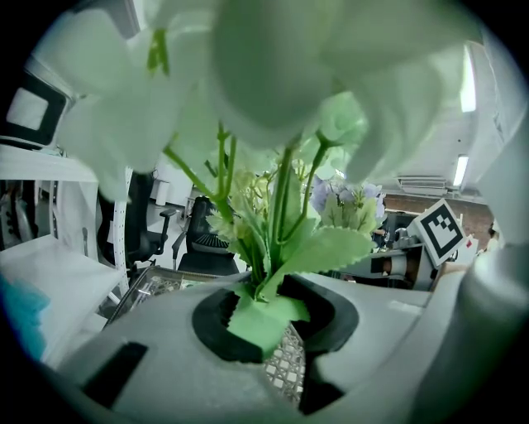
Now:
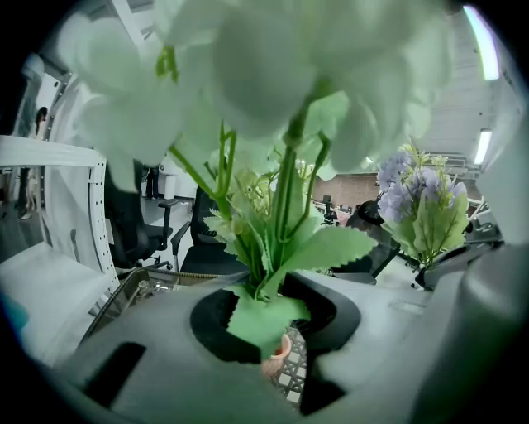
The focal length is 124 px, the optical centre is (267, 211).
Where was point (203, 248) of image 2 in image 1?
[196, 256]
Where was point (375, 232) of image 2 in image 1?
hidden
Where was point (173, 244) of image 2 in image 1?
[174, 249]
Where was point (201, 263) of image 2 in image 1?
[195, 268]
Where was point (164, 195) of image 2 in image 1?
[156, 201]
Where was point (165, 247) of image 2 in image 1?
[162, 252]
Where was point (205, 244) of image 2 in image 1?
[197, 252]
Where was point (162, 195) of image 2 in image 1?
[153, 201]
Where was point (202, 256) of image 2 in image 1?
[196, 262]
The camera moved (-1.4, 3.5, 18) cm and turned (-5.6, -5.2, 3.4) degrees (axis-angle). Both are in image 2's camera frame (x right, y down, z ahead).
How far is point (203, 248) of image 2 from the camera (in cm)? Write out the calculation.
Match in image 1: (196, 256)
Lens distortion: too large to triangulate
Depth by eye: about 89.2 cm
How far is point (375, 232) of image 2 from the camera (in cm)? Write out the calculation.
Match in image 1: hidden, so can't triangulate
Depth by eye: about 70.6 cm
